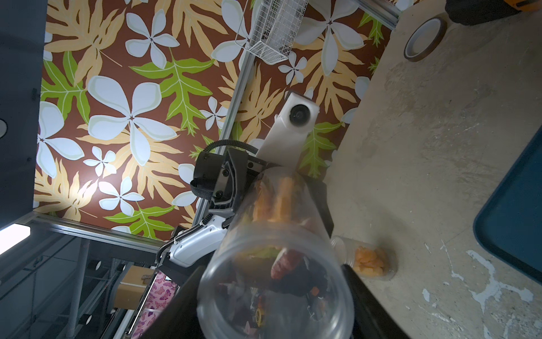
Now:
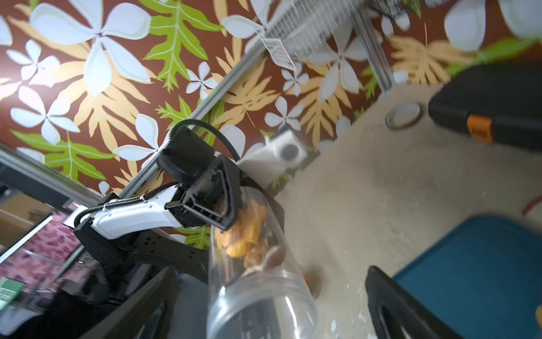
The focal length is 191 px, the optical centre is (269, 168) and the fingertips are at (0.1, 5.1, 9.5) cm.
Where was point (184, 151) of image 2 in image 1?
[209, 174]
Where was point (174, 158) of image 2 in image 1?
[205, 184]
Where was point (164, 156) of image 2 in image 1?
[195, 186]
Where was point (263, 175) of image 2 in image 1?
[282, 153]
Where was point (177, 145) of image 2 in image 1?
[202, 172]
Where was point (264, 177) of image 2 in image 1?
[285, 156]
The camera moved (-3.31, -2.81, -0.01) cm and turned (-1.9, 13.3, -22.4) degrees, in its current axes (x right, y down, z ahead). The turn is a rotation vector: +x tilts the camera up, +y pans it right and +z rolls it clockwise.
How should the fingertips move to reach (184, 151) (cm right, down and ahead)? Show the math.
Match in image 1: (209, 174)
Lens distortion: small
With the camera's turn undone = (209, 174) rotated by (1.9, -13.3, 22.4) degrees = (160, 133)
Parallax in x = 160 - 184 = -24 px
Pixels from centre = 160 - 269 = -109 px
Depth = (focal length × move right - pixels from centre × move ahead) / parallax = (191 × (-3.31) - (-109) × (-0.01)) / (-24) = (-632.21 - 1.09) / (-24) = -633.3 / (-24) = 26.4 cm
Right of the camera ≈ -11.9 cm
Down from the camera ≈ -2.2 cm
Offset = (right, down, depth) - fingertips = (-11.9, -2.2, 26.4) - (0.1, 5.1, 9.5) = (-12.0, -7.3, 16.9) cm
Between the fingers? no
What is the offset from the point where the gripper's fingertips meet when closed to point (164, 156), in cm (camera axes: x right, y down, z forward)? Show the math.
Match in image 1: (195, 186)
Lens distortion: small
With the camera's turn undone = (195, 186) rotated by (1.9, -13.3, 22.4) degrees = (139, 139)
Parallax in x = 139 - 164 = -25 px
Pixels from centre = 139 - 269 = -130 px
Depth = (focal length × move right - pixels from centre × move ahead) / parallax = (191 × (-3.31) - (-130) × (-0.01)) / (-25) = (-632.21 - 1.3) / (-25) = -633.51 / (-25) = 25.3 cm
Right of the camera = (x - centre x) × depth / focal length = (164 - 269) × 25.3 / 191 = -13.9 cm
Down from the camera = (y - centre y) × depth / focal length = (156 - 168) × 25.3 / 191 = -1.6 cm
Offset = (right, down, depth) - fingertips = (-13.9, -1.6, 25.3) - (0.1, 5.1, 9.5) = (-14.0, -6.7, 15.8) cm
Between the fingers? no
